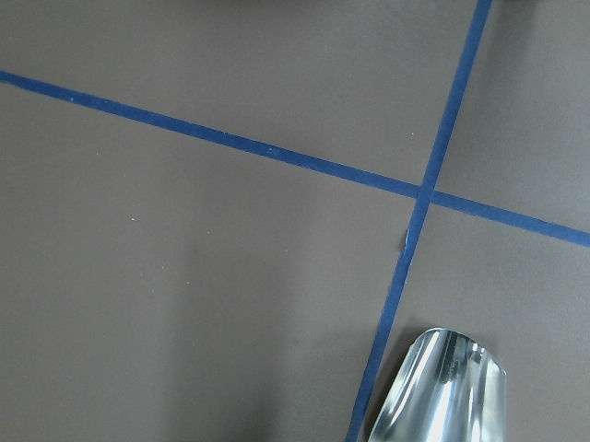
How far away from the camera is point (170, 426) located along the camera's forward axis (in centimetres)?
34.6

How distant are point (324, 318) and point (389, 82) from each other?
18.7 centimetres

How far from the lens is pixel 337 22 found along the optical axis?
0.320 m

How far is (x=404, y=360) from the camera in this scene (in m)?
0.322

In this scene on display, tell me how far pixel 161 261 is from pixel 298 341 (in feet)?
0.411

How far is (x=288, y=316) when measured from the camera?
0.334 metres

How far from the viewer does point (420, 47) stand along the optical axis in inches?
12.46

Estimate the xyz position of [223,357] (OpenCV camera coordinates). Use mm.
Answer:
(-57, 111, 340)

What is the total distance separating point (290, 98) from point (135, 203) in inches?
5.80

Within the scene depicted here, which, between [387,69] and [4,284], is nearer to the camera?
[387,69]

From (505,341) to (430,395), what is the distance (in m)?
0.071

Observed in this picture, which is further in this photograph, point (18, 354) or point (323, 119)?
point (18, 354)

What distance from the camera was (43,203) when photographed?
0.343 metres

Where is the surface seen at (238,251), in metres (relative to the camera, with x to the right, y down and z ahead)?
(-0.045, 0.025, 0.334)

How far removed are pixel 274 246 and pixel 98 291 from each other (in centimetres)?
14.8

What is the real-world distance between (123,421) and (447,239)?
29.8 centimetres

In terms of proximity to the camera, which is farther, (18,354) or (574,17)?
(18,354)

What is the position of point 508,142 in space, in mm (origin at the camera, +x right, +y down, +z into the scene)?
(158, -57, 316)

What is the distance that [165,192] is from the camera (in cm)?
33.6

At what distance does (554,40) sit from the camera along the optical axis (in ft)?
1.017

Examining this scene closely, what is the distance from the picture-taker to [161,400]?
1.131 ft
